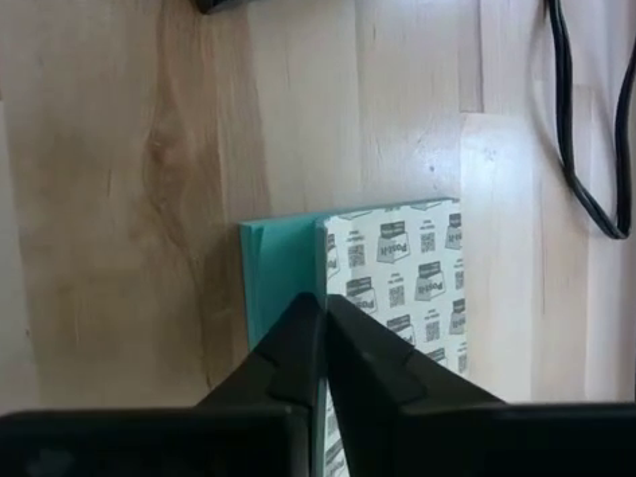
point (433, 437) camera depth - 5.2 cm
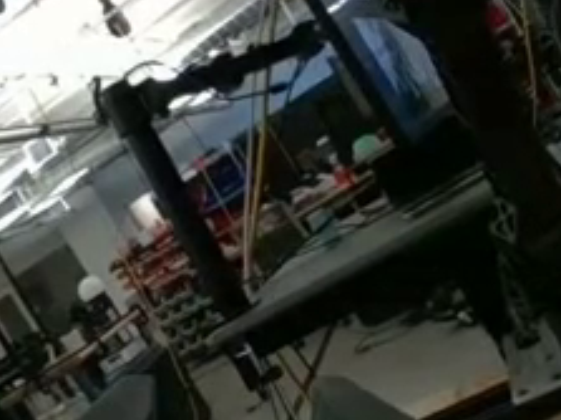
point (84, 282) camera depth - 506.7 cm
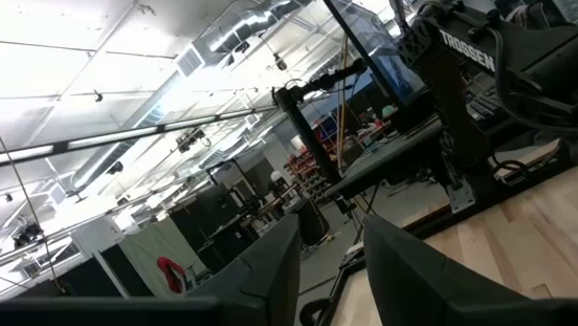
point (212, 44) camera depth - 405.1 cm
